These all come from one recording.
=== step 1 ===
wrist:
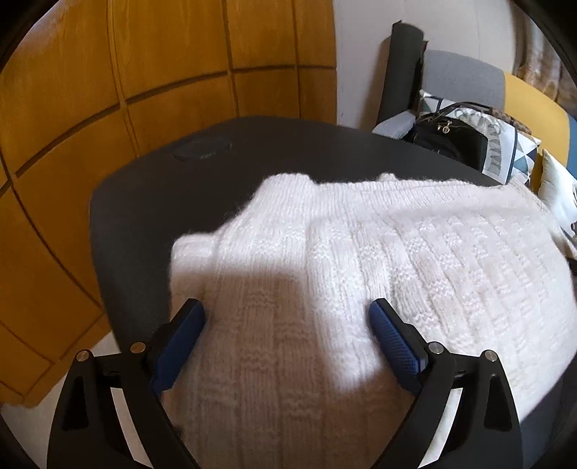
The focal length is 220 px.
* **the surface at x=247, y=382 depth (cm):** 8
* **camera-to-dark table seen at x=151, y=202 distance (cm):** 28
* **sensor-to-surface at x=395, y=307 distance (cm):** 10
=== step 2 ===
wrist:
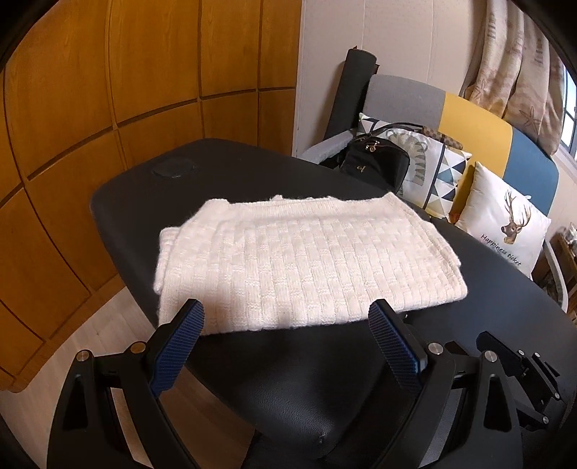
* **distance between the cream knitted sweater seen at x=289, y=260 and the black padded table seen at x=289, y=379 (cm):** 15
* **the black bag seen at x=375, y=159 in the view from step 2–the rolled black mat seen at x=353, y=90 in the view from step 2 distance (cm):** 46
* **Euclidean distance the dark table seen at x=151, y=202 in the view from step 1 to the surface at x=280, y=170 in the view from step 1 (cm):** 20
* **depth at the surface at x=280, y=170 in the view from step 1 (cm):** 31
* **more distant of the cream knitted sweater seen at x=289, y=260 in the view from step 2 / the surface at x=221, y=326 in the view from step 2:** cream knitted sweater seen at x=289, y=260 in the view from step 2
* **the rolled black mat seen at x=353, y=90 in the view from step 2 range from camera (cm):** 88
